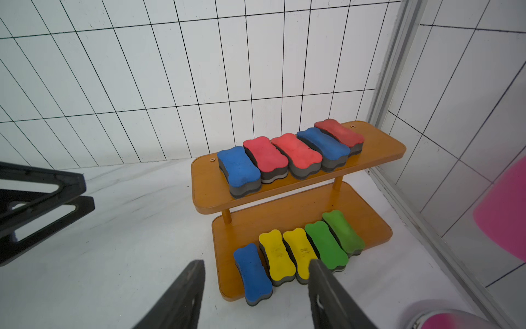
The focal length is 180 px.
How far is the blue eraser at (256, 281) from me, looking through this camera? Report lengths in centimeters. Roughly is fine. 25 cm
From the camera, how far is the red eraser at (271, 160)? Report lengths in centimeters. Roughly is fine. 23 cm
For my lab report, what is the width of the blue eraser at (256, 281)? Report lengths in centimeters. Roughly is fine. 3 cm
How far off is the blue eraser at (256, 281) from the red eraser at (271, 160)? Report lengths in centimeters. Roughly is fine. 16 cm
